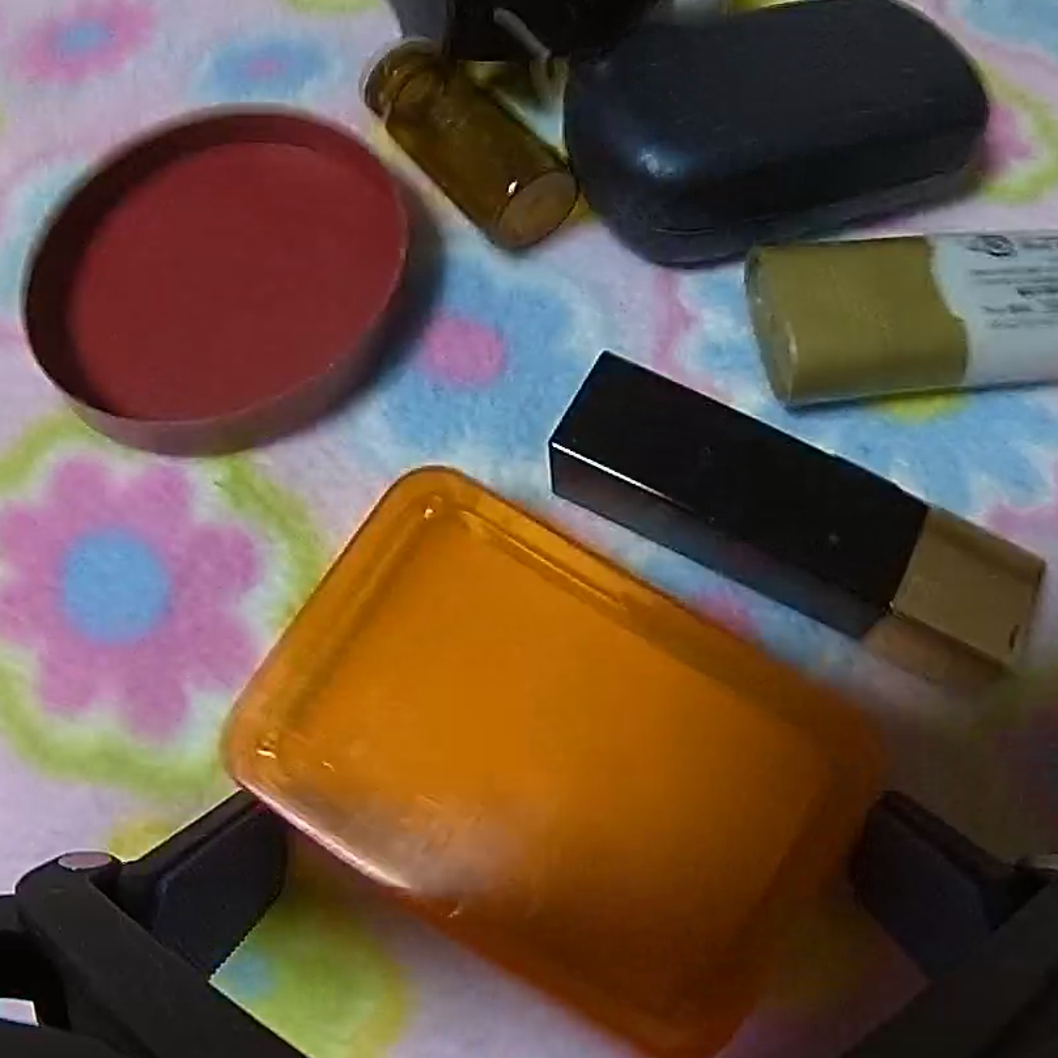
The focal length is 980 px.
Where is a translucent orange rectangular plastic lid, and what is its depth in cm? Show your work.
Pixel: (585, 778)
Edges: (306, 606), (791, 907)
Size in pixels = sqrt((791 - 306)**2 + (907 - 606)**2) = 571 px
Real size ~ 8.7 cm
Depth = focal length * real size / size in pixels = 980 * 8.7 / 571 = 14.9 cm
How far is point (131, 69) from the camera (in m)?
0.197
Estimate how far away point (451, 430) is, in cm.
16.9
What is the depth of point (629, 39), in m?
0.169
